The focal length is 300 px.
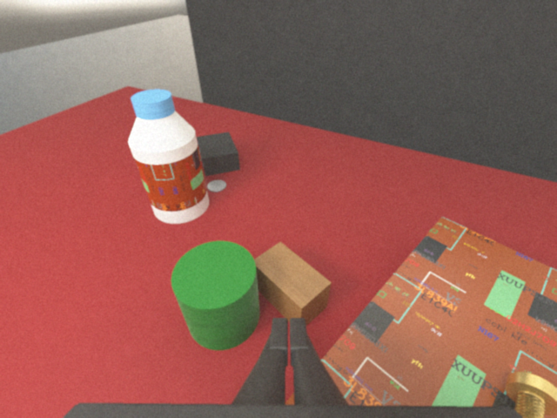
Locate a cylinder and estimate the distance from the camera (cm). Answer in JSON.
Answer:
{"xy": [218, 293], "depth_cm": 17.1}

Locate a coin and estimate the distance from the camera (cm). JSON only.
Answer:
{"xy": [217, 185], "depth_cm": 33.0}

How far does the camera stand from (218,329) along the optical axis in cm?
17.9

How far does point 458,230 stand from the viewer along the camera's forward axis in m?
0.229

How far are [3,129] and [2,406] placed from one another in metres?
2.447

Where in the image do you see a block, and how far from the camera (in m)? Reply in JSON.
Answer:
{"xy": [291, 284], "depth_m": 0.199}

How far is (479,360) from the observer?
0.157 metres

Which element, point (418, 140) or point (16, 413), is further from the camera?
point (418, 140)

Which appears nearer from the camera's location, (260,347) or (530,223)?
(260,347)

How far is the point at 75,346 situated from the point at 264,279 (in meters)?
0.132

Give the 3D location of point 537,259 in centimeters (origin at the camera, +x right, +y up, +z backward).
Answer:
(21.8, -4.2, -25.3)

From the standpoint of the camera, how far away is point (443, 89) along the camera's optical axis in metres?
0.517

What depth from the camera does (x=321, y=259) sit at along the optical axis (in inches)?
10.01

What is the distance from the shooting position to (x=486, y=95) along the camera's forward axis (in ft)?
1.617

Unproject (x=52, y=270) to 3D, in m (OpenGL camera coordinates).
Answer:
(-0.185, -0.050, -0.247)

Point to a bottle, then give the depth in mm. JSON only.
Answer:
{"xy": [167, 158], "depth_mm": 243}

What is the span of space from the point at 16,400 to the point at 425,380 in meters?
0.229

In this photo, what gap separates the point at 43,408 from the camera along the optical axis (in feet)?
0.565

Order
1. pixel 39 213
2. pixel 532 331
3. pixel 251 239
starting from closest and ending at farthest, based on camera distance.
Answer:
pixel 532 331 → pixel 251 239 → pixel 39 213

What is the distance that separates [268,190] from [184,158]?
0.341ft

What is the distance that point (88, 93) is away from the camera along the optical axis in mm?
2390
